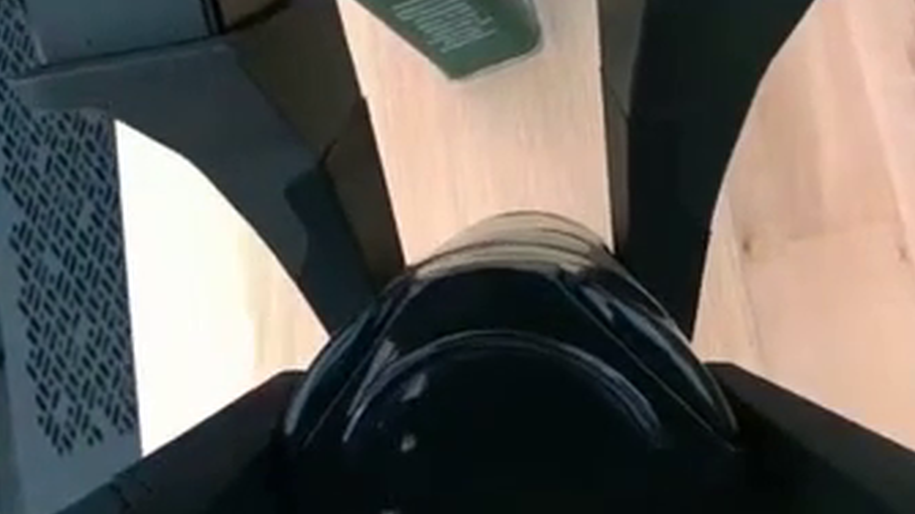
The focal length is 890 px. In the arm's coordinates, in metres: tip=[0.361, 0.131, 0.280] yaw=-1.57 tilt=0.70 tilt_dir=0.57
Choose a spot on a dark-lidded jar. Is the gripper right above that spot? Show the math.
Dark-lidded jar: pixel (512, 460)
Going straight down, the gripper lands at: (517, 406)
Offset right in the picture ~ 0.009 m
Offset up in the picture ~ -0.006 m
Picture right, in the arm's axes = (cos(yaw), sin(yaw)) = (cos(-1.57), sin(-1.57)) = (0.001, -1.000)
Picture up, in the arm's axes = (-sin(yaw), cos(yaw)) = (1.000, 0.001)
Move = offset right * picture right + offset up * picture up = 0.009 * (0.001, -1.000) + (-0.006) * (1.000, 0.001) = (-0.006, -0.009) m
Goal = tip + move = (0.361, 0.131) + (-0.006, -0.009) = (0.355, 0.122) m
Length of the move = sqrt((-0.006)**2 + (-0.009)**2) = 0.011 m
Lined up (within 0.02 m)? 0.011 < 0.02, so yes
